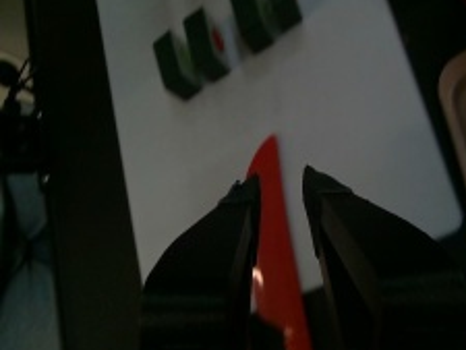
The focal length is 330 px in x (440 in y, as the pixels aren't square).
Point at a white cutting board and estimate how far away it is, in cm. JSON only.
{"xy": [340, 94], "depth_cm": 26.2}
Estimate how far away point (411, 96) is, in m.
0.246
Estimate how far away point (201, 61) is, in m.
0.268
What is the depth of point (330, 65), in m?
0.267
